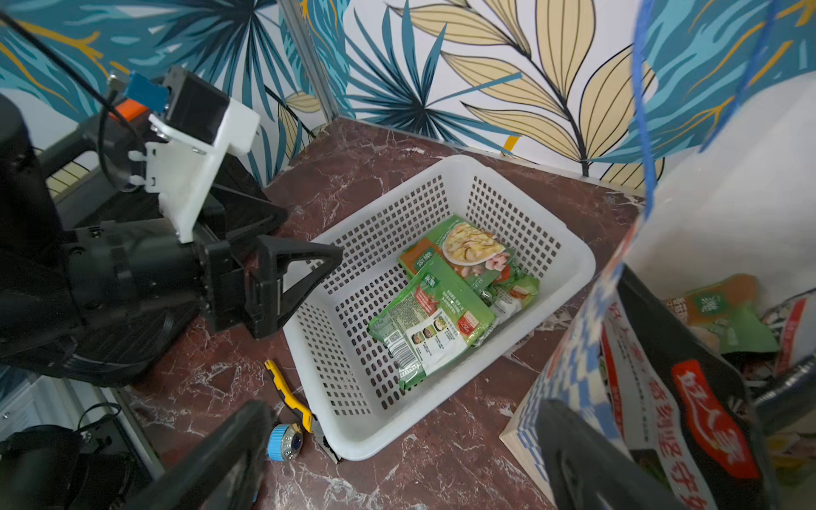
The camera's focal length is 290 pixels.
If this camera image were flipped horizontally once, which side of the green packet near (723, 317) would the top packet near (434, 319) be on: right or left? right
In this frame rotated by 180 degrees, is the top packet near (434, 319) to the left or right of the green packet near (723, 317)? right
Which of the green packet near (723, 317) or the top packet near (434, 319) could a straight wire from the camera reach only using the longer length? the top packet
